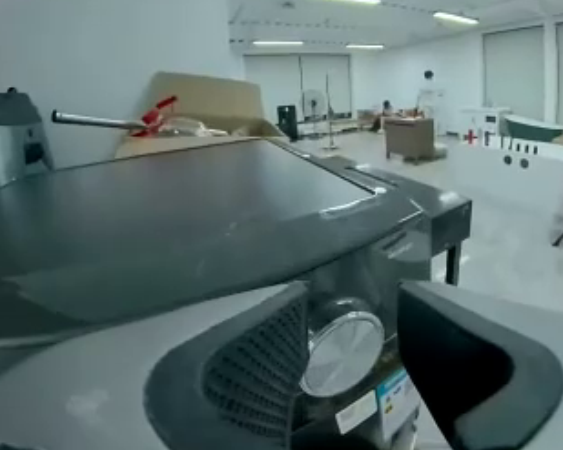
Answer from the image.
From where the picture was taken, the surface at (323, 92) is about 509.8 cm away.
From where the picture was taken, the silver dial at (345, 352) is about 16.9 cm away.
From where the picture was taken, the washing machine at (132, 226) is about 23.4 cm away.
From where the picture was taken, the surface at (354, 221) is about 19.4 cm away.
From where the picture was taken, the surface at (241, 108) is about 138.6 cm away.
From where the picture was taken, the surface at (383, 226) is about 18.2 cm away.
